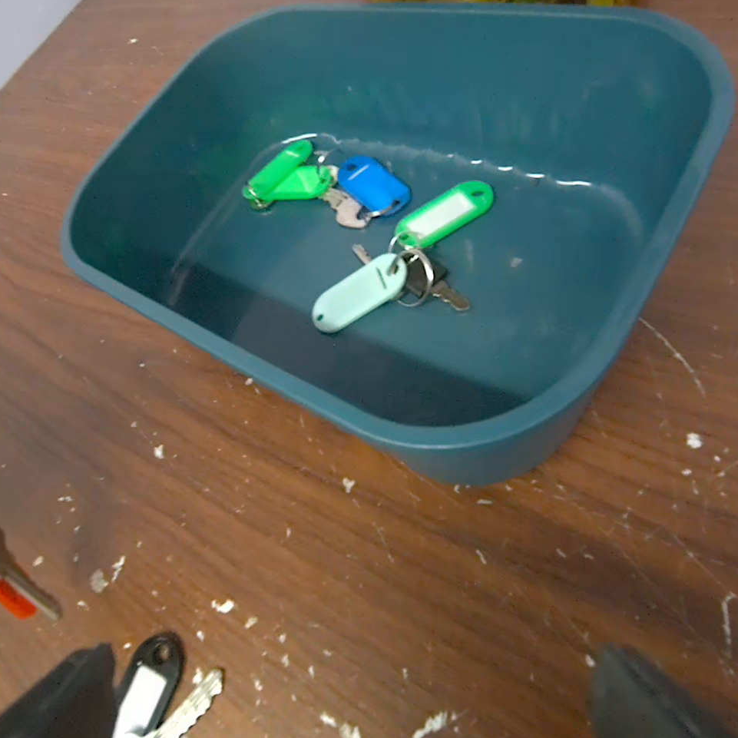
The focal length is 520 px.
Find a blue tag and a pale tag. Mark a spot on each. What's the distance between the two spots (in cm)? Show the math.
Blue tag: at (374, 183), depth ≈ 27.0 cm
Pale tag: at (357, 293), depth ≈ 24.3 cm
Difference in the image plane ≈ 5.9 cm
Depth difference = 27.0 - 24.3 = 2.7 cm
Total distance = √(difference in the image plane² + depth difference²) = √(5.9² + 2.7²) = 6.5 cm
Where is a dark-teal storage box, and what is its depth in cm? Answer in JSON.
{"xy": [450, 449], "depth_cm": 13.4}
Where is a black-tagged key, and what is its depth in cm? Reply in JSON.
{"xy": [150, 709], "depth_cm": 19.2}
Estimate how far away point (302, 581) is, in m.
0.20
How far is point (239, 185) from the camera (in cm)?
30.9
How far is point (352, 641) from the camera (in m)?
0.18
